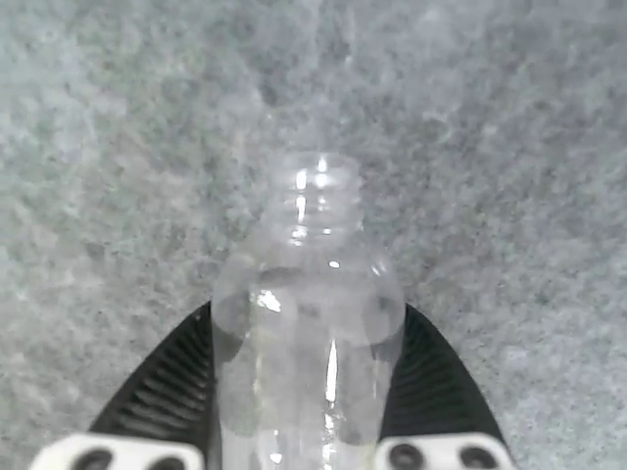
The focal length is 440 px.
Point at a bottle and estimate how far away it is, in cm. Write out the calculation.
Pixel: (308, 307)
Endpoints: (213, 310), (404, 310)
Apparent span = 404 - 213 = 191 px
Physical span: about 4.9 cm
Distance = focal length * physical span / apparent span = 440 * 4.9 / 191 = 11.3 cm
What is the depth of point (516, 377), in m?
0.134
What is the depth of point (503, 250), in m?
0.117
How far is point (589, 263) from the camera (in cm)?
12.0
